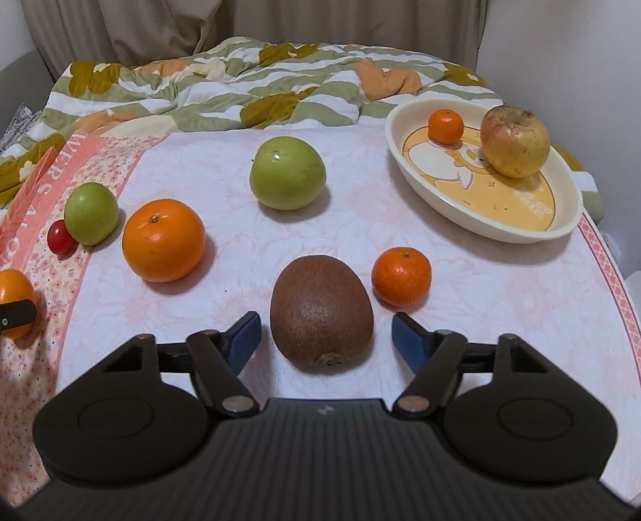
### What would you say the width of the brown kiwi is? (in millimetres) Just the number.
47

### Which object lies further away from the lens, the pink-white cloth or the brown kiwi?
pink-white cloth

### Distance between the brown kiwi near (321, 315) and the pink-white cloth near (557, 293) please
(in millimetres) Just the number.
190

